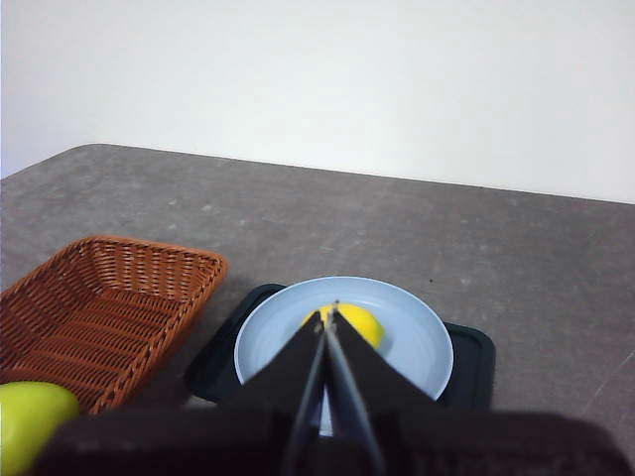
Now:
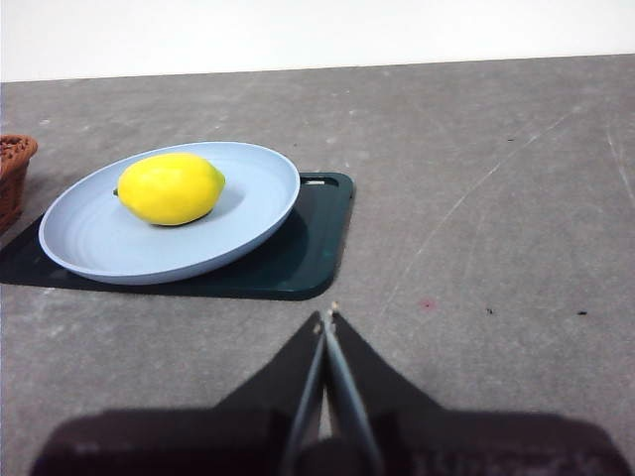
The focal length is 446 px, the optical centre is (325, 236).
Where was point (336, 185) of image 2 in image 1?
[479, 347]
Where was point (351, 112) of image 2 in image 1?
[482, 248]
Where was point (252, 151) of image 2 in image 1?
[403, 297]
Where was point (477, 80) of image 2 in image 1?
[608, 229]
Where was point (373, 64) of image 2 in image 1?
[499, 187]
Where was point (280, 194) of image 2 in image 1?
[430, 354]
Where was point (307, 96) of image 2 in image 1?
[437, 218]
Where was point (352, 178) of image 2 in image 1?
[492, 339]
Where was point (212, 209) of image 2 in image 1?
hidden
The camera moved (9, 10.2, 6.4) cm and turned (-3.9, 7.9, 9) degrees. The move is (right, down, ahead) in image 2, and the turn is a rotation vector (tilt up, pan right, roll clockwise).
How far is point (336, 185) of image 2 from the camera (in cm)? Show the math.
In image 1: (479, 347)
Lens distortion: small
With the camera's turn undone = (479, 347) rotated by (3.9, -7.9, -9) degrees = (424, 292)
Disparity in y = 292 - 185 = 107 px
Pixels from centre = 292 - 236 = 56 px
Depth = (focal length * move down - pixels from centre * move ahead) / disparity = (446 * 10.2 - 56 * 6.4) / 107 = (4549.2 - 358.4) / 107 = 4190.8 / 107 = 39.2 cm
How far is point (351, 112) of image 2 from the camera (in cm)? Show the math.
In image 1: (482, 248)
Lens distortion: small
With the camera's turn undone = (482, 248) rotated by (3.9, -7.9, -9) degrees = (414, 199)
Disparity in y = 199 - 112 = 87 px
Pixels from centre = 199 - 236 = -37 px
Depth = (focal length * move down - pixels from centre * move ahead) / disparity = (446 * 10.2 - (-37) * 6.4) / 87 = (4549.2 - (-236.8)) / 87 = 4786 / 87 = 55.0 cm
